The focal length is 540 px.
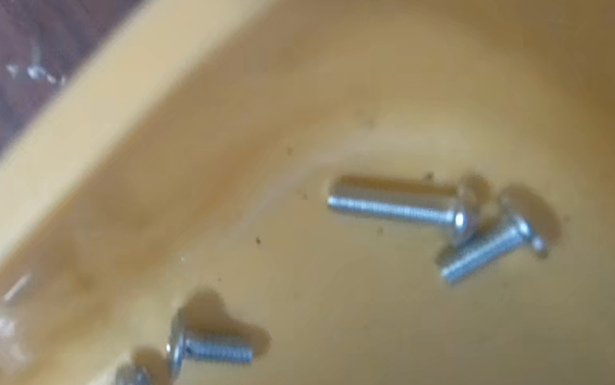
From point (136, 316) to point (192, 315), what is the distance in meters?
0.01

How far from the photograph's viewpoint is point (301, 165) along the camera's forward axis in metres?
0.10

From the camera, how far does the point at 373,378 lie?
0.345 feet

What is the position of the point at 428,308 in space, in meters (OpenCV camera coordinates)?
(0.021, 0.020, 0.106)

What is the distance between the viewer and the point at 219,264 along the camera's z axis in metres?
0.10

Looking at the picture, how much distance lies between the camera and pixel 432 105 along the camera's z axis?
0.10 meters

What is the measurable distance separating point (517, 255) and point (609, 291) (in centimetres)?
1.6

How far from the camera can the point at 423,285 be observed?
4.17 inches

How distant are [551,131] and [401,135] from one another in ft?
0.08

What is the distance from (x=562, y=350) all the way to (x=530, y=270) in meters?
0.01

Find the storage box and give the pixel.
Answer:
(476, 15)

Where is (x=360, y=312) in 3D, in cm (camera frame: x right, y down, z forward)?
(0.9, 2.1, 10.5)

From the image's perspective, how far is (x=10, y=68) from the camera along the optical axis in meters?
0.10

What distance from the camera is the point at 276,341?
10.3 cm

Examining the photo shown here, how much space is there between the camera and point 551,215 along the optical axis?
0.11 metres
